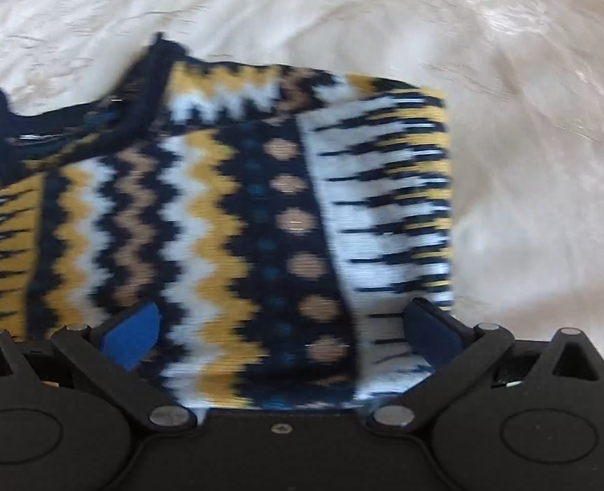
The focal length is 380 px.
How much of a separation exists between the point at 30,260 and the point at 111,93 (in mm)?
115

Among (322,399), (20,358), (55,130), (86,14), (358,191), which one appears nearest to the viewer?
(20,358)

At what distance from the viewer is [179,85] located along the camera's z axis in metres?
0.186

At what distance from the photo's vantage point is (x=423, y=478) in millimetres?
45

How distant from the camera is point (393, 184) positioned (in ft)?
0.497

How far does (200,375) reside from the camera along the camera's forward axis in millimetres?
134

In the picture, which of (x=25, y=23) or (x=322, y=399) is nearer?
(x=322, y=399)

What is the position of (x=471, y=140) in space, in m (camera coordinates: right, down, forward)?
(0.080, -0.047, 0.161)

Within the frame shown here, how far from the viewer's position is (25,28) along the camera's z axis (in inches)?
10.95

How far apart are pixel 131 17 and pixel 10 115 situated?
0.123 meters

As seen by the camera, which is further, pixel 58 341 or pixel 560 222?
pixel 560 222

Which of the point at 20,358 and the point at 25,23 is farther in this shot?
the point at 25,23

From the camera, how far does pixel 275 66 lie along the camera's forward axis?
0.191 metres

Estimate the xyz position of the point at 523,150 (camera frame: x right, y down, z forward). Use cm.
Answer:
(10.4, -4.2, 15.3)

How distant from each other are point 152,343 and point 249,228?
0.195 ft

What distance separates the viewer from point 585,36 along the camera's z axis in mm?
162

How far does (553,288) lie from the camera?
0.132 metres

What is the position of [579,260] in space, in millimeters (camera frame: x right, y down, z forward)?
(120, 9, 133)

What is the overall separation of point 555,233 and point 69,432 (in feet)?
0.576

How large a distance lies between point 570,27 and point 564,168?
0.377ft

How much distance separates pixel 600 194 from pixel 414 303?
0.357 feet

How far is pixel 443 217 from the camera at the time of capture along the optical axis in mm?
147

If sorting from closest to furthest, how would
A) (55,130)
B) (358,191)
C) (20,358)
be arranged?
1. (20,358)
2. (358,191)
3. (55,130)
